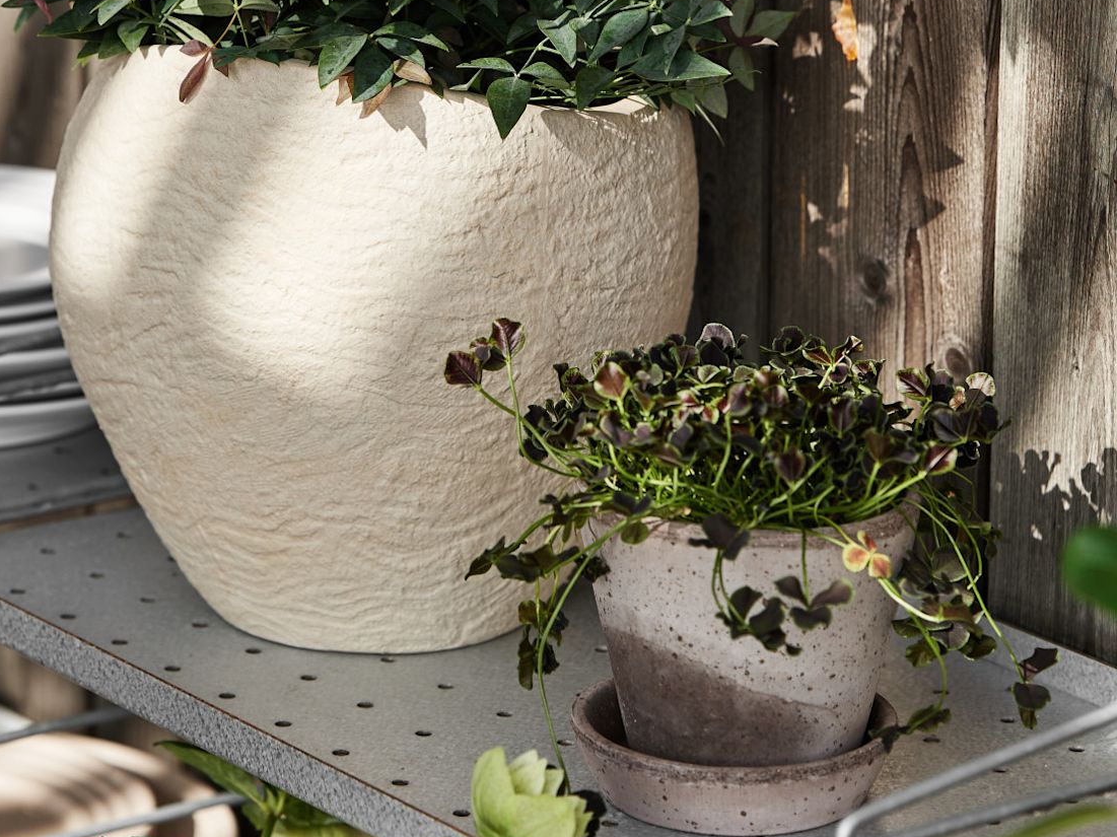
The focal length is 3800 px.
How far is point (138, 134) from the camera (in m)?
1.779
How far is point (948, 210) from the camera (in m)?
1.822
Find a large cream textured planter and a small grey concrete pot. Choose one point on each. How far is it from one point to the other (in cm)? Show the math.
Large cream textured planter: at (344, 324), depth ≈ 171.8 cm
Small grey concrete pot: at (741, 673), depth ≈ 161.4 cm
Gap in the image plane ≈ 21.8 cm
Depth gap = 171.8 − 161.4 = 10.4 cm
Distance = √(gap in the image plane² + depth gap²) = √(21.8² + 10.4²) = 24.2 cm
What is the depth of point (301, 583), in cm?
178.2
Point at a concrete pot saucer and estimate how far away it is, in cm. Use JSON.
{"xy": [720, 780], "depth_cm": 162.5}
